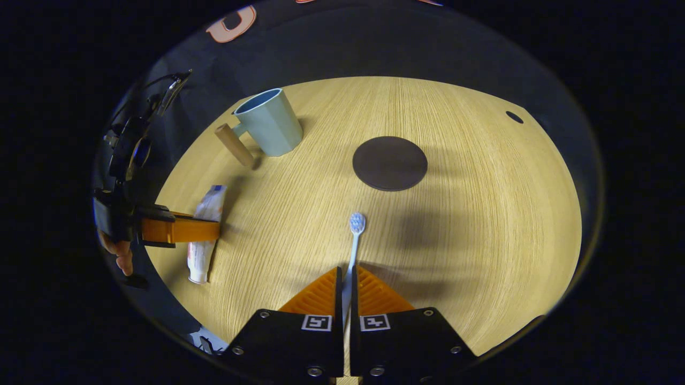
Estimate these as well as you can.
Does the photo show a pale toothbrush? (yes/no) yes
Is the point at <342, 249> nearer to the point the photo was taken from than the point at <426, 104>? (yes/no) yes
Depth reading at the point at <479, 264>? about 0.122 m
